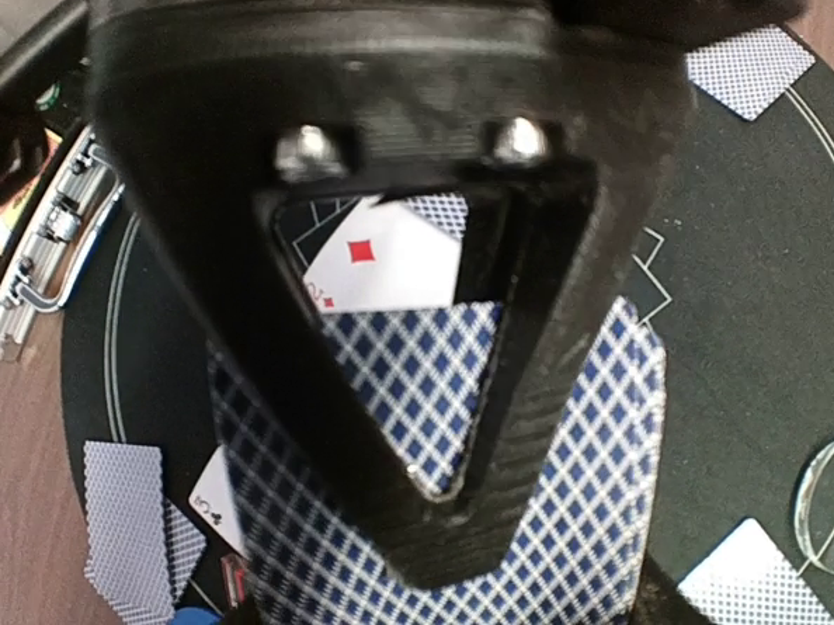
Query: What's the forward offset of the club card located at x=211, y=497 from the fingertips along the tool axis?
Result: 61 millimetres
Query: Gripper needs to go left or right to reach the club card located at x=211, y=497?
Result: left
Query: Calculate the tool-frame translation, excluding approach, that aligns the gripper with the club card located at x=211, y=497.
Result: 112 millimetres left and 64 millimetres down
